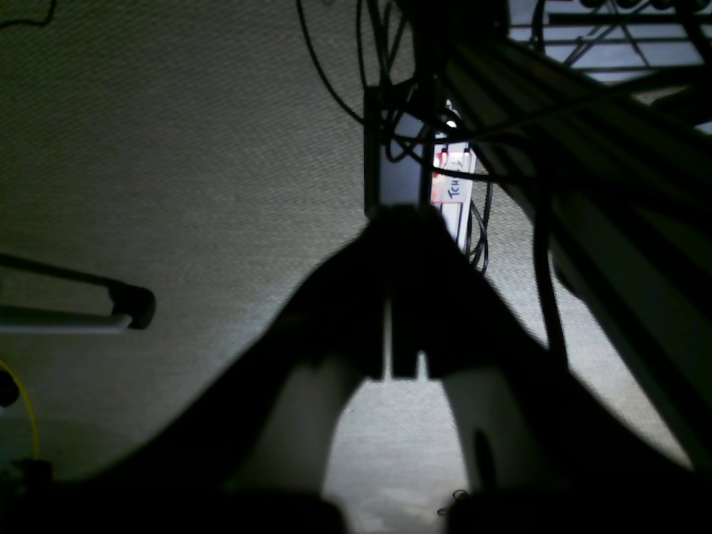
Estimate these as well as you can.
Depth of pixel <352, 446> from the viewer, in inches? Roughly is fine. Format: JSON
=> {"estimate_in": 42}
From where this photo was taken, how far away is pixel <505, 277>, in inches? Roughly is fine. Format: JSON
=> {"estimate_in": 29}
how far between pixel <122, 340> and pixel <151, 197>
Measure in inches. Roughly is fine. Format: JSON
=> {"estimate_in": 14}
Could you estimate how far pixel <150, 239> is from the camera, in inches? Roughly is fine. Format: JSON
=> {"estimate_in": 28}
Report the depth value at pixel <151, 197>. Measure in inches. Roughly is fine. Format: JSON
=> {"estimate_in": 26}
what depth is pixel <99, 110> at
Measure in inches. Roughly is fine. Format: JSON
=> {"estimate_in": 23}
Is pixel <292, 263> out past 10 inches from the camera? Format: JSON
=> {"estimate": true}
